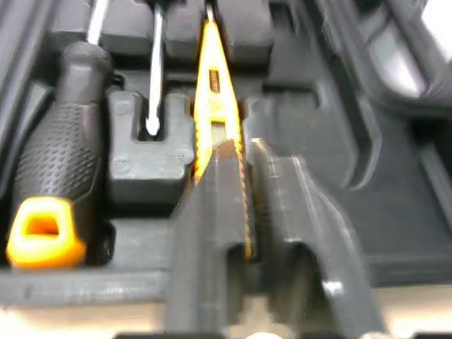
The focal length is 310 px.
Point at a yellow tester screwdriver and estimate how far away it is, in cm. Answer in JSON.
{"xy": [210, 95], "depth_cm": 12.5}
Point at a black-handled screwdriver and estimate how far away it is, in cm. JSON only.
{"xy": [55, 168], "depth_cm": 9.1}
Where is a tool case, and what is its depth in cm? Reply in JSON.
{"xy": [419, 174], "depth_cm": 12.9}
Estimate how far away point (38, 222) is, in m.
0.084
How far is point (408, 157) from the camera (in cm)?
13.1
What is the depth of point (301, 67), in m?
0.162
